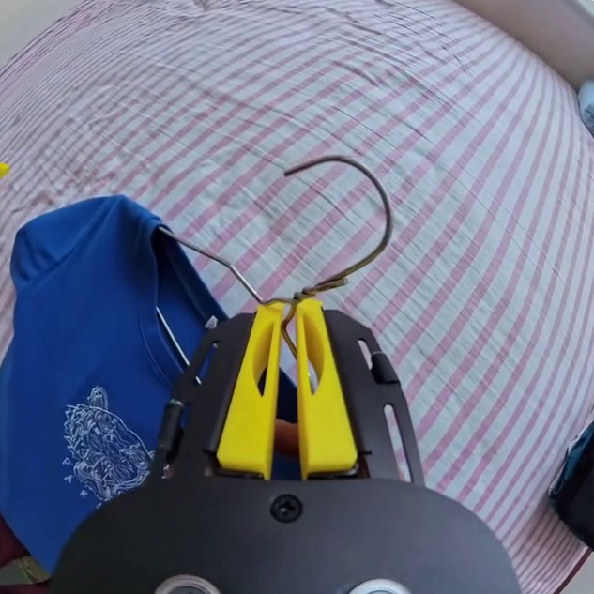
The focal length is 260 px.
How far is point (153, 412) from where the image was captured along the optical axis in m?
0.280

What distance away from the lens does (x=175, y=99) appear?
1.330 feet

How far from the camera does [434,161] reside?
381 millimetres

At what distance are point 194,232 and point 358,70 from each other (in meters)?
0.476

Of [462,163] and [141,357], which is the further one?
[462,163]

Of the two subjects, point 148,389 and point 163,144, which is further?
point 163,144

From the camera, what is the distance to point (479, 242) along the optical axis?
0.354 meters

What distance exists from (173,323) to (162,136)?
1.113ft

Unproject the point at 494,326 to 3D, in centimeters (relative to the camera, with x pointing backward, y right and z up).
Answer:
(-32.9, 29.4, -4.1)

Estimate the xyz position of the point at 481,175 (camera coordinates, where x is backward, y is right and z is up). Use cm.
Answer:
(-38.3, 33.4, 22.0)

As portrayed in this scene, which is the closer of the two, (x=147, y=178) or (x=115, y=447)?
(x=115, y=447)

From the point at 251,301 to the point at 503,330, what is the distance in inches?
14.63

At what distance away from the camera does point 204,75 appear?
419 millimetres

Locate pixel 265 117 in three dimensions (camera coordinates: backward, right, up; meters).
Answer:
(-0.388, -0.052, 0.303)

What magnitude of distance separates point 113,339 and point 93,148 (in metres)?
0.396

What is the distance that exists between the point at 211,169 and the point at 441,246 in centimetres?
36.0

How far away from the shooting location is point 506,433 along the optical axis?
0.295 metres

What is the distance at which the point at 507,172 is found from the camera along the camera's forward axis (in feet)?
1.282

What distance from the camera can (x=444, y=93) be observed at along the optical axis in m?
0.424

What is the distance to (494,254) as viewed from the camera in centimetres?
35.1

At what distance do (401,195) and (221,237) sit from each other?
26.7 centimetres
